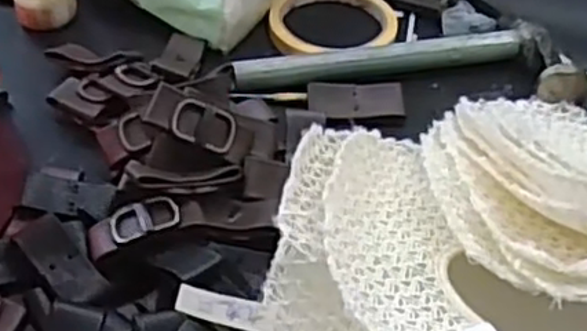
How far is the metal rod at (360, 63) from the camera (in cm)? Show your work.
Edges: (232, 78), (523, 43)
Physical size ≈ 20.2 cm
Size in the image = √((523 - 232)² + (78 - 43)²) = 293 px
Focal length ≈ 840 px
Distance = focal length · physical size / size in the image = 840 · 20.2 / 293 = 57.9 cm
